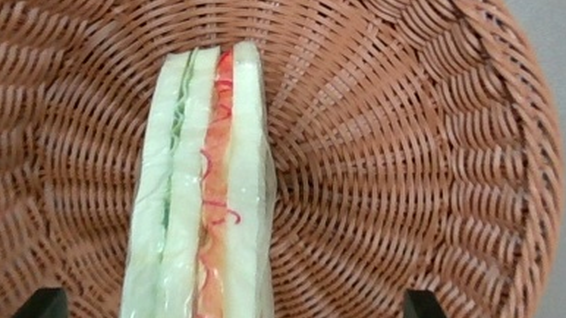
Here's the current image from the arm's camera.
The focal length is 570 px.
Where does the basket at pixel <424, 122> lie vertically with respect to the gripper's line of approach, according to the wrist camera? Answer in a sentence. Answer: That's 0.028 m up, gripper frame.
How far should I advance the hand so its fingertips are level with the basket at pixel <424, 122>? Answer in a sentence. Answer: It's 0.131 m.
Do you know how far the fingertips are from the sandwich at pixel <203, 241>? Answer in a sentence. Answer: I'd put it at 0.052 m.
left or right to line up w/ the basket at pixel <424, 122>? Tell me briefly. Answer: Right, as far as I can tell.
